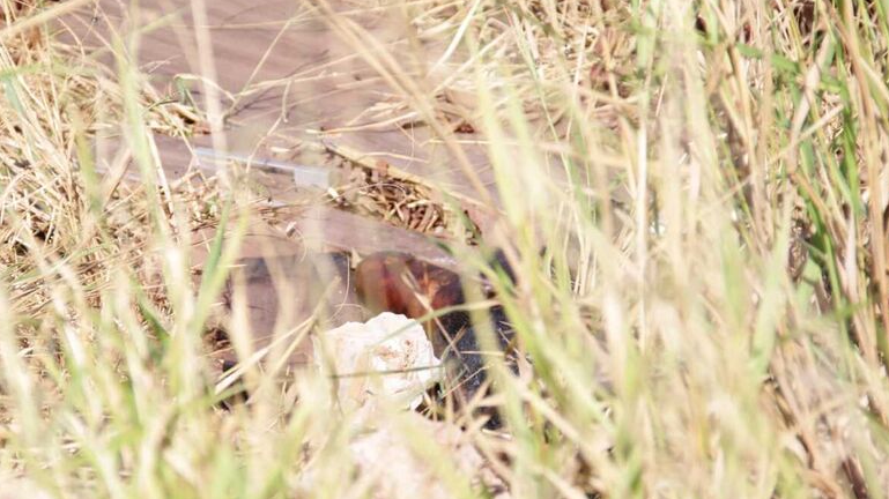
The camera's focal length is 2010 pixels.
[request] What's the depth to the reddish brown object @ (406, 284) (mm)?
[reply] 1656 mm
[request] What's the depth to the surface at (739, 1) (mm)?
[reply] 1259 mm
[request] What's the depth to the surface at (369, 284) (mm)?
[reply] 1703 mm
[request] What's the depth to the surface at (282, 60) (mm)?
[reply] 2316 mm
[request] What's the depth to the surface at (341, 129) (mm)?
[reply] 2146 mm
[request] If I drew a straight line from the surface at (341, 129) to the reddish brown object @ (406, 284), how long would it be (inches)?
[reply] 20.5 in
